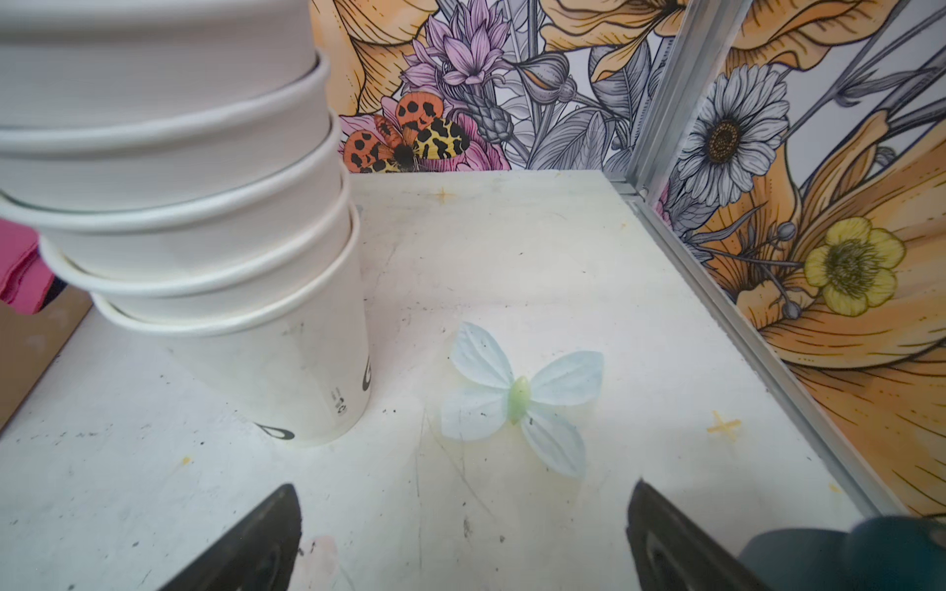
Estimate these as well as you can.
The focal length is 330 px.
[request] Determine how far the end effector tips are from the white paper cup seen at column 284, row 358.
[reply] The white paper cup seen at column 284, row 358 is 80 millimeters away.
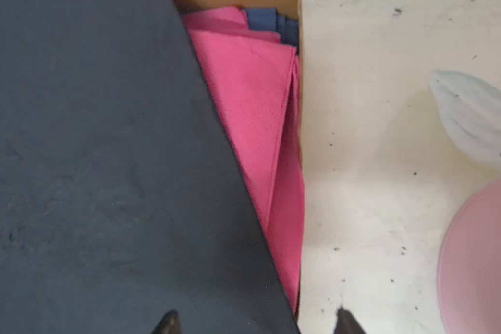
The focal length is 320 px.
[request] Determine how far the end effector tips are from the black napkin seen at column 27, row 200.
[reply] The black napkin seen at column 27, row 200 is 111 millimeters away.
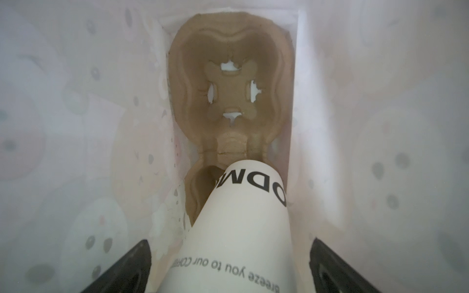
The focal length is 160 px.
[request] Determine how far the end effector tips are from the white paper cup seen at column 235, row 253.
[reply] The white paper cup seen at column 235, row 253 is 16 millimeters away.
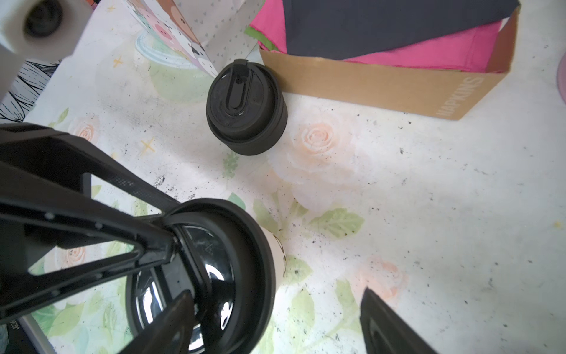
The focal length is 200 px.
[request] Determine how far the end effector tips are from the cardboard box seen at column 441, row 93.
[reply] The cardboard box seen at column 441, row 93 is 202 millimeters away.
